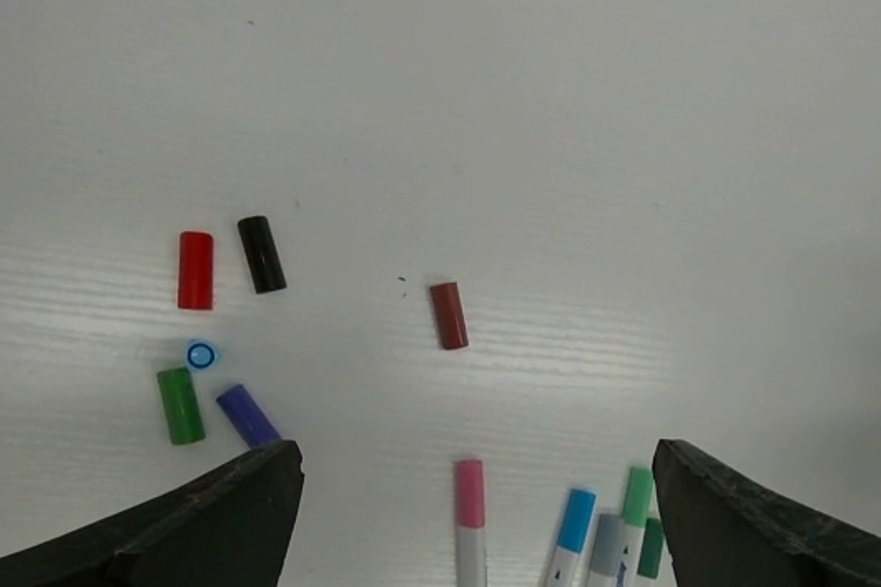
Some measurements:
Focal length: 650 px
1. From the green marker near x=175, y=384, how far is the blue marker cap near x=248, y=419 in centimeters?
3.0
